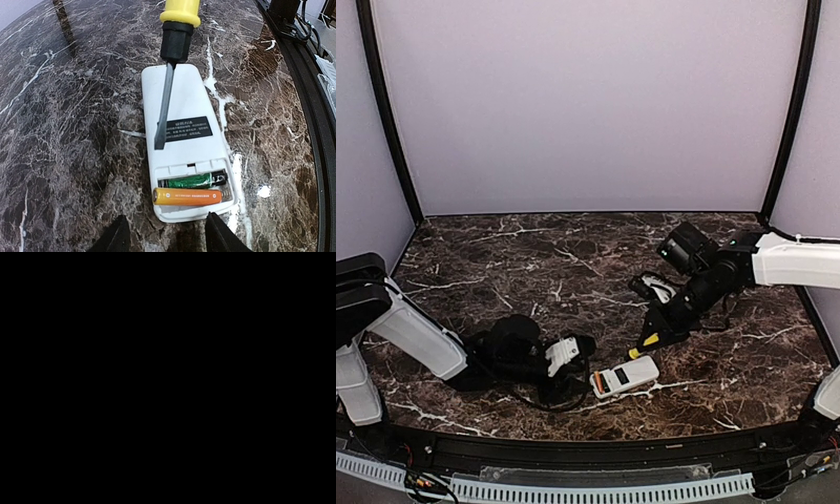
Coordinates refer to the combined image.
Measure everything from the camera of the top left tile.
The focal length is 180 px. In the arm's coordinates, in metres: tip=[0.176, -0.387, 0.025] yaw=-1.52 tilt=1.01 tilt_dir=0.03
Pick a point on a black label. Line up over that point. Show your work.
Black label: at (184, 127)
Spot straight below the gripper: (167, 222)
Offset right in the image ~ 0.013 m
Offset up in the image ~ 0.061 m
Image right, in the arm's axes = (cos(yaw), sin(yaw)) = (cos(-1.52), sin(-1.52)) = (0.051, -0.999)
Image up, in the arm's axes = (-sin(yaw), cos(yaw)) = (0.999, 0.051)
Move = offset right * image right + offset up * image up = 0.013 * (0.051, -0.999) + 0.061 * (0.999, 0.051) = (0.062, -0.010) m
Target = tip + move = (0.176, -0.387) + (0.062, -0.010) = (0.238, -0.397) m
Length of the move = sqrt(0.062**2 + (-0.010)**2) = 0.063 m
Lined up before the move (within 0.02 m)? 0.063 >= 0.02, so no
